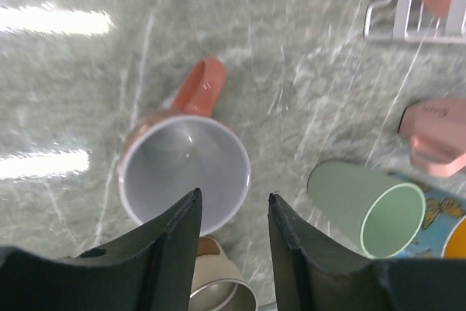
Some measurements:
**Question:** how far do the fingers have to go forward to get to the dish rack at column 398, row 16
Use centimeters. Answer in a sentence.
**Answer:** Depth-wise, along the approach, the dish rack at column 398, row 16 lies in front of the fingers by 20.0 cm.

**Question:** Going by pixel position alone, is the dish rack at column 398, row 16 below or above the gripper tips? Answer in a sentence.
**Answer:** In the photo, the dish rack at column 398, row 16 is above the gripper tips.

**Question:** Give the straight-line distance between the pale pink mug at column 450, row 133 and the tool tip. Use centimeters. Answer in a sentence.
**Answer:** Right now, the pale pink mug at column 450, row 133 is 27.7 cm from the gripper tips.

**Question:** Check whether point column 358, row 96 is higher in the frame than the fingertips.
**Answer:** Yes.

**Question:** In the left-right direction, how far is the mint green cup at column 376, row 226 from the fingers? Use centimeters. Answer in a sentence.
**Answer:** To be in line with the mint green cup at column 376, row 226, the fingertips should slide 14.0 cm right.

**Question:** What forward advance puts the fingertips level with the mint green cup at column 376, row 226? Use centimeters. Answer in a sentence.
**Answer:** Projected onto the approach axis, the distance from the fingertips to the mint green cup at column 376, row 226 comes to 7.1 cm.

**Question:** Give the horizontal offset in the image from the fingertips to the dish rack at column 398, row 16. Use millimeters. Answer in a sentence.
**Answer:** Laterally, the dish rack at column 398, row 16 lies away from the gripper tips by 143 mm right.

